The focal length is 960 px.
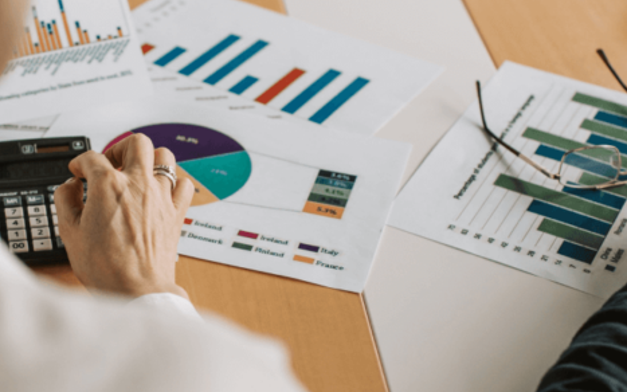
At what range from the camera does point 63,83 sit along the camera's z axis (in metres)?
1.00

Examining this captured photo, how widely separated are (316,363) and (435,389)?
92 mm

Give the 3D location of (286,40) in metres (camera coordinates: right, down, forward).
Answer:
(-0.03, -0.18, 1.12)

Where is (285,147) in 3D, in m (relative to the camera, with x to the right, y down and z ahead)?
(-0.03, -0.05, 0.96)

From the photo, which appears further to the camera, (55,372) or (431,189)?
(431,189)

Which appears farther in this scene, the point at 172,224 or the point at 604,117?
the point at 604,117

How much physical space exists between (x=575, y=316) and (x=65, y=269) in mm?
425

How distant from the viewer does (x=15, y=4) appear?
0.43 m

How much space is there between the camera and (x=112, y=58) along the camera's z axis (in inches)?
40.9

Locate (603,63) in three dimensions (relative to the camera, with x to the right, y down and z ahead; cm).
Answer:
(32, -15, 113)

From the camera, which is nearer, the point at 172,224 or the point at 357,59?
the point at 172,224

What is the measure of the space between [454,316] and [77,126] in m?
0.41

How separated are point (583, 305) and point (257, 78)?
41 centimetres

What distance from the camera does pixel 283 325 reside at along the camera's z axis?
2.59 ft

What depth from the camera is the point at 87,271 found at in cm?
75

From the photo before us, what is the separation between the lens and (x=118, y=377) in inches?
14.9

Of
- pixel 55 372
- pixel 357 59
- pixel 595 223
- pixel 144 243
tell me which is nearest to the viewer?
pixel 55 372

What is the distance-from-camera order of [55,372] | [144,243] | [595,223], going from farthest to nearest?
[595,223] → [144,243] → [55,372]

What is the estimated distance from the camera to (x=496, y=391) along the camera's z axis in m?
0.76

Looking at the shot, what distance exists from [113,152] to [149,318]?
44 centimetres

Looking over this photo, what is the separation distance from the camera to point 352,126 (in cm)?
100

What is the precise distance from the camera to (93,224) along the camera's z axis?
762 millimetres

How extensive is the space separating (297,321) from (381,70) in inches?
15.4
